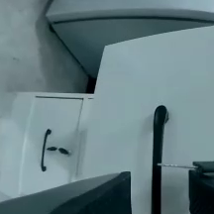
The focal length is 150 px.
Which of these two is further from the camera: the small white cabinet at (55, 136), the point at (86, 42)?
The point at (86, 42) is more distant.

Which of these two is further from the camera: the point at (138, 35), the point at (171, 2)?
The point at (138, 35) is more distant.

Which of these two is further from the camera: the point at (78, 77), the point at (104, 29)?
The point at (78, 77) is more distant.

Report the depth value at the point at (99, 18). I need it in millimeters.
520 mm.

